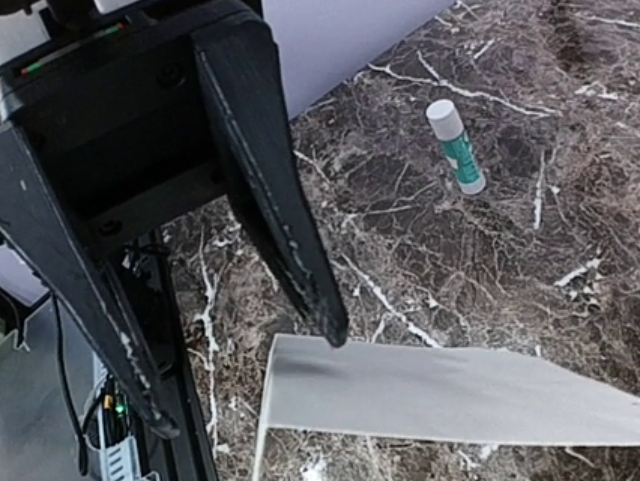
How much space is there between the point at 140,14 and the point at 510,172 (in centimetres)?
37.5

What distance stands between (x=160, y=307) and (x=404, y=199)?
28.6 centimetres

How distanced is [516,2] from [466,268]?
39.7 centimetres

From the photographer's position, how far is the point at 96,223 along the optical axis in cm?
14.1

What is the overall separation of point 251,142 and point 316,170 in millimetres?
457

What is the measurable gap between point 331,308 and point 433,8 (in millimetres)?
692

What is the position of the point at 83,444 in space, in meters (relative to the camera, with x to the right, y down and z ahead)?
(-0.243, 0.213, 0.467)

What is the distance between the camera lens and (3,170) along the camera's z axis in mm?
98

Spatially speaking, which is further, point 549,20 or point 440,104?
point 549,20

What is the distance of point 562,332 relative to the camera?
12.70 inches

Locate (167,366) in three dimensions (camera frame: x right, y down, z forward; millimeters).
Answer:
(-149, 124, 481)

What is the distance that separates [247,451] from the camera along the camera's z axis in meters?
0.383

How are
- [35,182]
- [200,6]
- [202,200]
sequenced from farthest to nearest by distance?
1. [202,200]
2. [200,6]
3. [35,182]

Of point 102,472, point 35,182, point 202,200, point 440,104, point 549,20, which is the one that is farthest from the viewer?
point 549,20

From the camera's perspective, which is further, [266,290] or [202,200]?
[266,290]

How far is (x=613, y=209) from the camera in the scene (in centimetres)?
35.5

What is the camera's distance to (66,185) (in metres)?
0.134

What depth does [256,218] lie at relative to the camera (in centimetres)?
14.6

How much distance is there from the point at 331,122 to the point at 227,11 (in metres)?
0.502

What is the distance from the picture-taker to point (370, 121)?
576 mm

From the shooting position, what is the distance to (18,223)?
3.84 inches

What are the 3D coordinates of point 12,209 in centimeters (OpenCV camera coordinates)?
(-6.6, -0.7, 9.8)

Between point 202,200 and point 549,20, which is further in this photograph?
point 549,20
